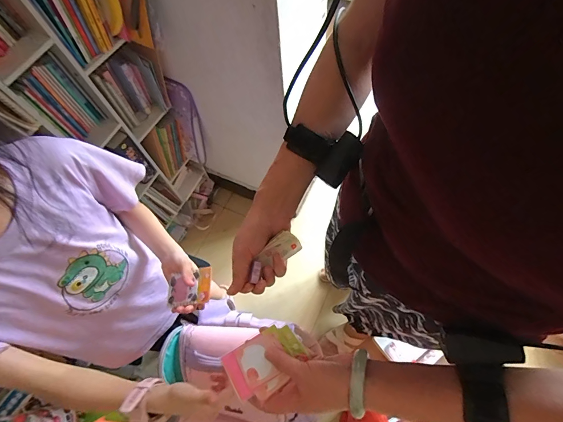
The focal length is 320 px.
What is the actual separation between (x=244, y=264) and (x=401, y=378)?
0.740 ft

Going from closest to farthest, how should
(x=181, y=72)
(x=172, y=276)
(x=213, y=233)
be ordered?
(x=172, y=276) < (x=181, y=72) < (x=213, y=233)

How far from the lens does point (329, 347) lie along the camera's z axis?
47.64 inches

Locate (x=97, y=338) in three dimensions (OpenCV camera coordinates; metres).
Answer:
(-0.329, 0.227, 0.577)

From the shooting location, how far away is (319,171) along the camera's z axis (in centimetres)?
41.6

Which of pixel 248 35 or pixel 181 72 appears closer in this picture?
pixel 248 35

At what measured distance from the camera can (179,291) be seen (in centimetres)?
52.3

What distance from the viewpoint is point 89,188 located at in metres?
0.495

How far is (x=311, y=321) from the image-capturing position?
1.288m

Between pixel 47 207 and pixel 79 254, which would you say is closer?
pixel 47 207

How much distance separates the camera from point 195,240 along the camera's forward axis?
146.5 centimetres

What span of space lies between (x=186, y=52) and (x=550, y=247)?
0.866 metres

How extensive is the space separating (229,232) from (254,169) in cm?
44.8

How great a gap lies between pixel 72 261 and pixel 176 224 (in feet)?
3.268

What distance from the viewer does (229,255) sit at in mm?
1418

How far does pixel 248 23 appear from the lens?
68.6cm

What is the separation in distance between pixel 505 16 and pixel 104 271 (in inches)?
23.00

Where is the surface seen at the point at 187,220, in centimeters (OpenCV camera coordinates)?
(-42.2, 4.5, 145.1)

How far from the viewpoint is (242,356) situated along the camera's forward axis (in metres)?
0.409

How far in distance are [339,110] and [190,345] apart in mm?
573

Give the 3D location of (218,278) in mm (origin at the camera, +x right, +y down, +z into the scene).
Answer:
(-262, 277, 1340)

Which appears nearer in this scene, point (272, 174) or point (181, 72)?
point (272, 174)

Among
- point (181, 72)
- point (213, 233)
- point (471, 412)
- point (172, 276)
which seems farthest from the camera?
point (213, 233)
